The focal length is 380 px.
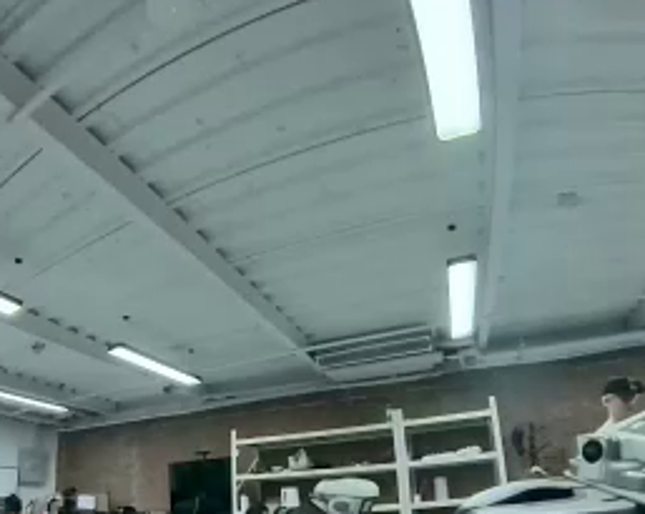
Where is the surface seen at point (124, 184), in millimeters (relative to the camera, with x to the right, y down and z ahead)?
(-1062, -447, 2033)

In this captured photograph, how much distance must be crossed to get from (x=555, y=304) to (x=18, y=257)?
192.89 inches

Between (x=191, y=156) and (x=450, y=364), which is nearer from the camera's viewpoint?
(x=191, y=156)

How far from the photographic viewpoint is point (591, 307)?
3.743m

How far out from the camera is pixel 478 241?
2.896m

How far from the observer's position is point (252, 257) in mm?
2914

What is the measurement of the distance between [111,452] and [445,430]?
469.6 centimetres

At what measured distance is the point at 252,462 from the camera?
4154mm

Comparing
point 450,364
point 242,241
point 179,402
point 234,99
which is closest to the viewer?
point 234,99

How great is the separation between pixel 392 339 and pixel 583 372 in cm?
233.8

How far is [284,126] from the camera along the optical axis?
206.1 cm

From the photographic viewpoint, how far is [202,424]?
452.4 centimetres

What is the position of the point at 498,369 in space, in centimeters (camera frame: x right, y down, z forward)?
(207.0, 120.8, 404.7)

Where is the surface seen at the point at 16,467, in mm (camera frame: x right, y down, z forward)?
(-4508, 2626, 3944)

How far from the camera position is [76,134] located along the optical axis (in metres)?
1.792

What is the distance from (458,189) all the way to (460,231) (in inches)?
17.28

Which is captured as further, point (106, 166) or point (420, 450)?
point (420, 450)

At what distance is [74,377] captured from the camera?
176.63 inches

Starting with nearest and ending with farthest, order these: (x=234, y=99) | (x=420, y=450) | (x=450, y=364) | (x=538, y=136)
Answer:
(x=234, y=99), (x=538, y=136), (x=420, y=450), (x=450, y=364)

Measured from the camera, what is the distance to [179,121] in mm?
1960

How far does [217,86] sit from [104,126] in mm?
623

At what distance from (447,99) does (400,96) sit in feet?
1.548

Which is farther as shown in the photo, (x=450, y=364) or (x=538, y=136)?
(x=450, y=364)
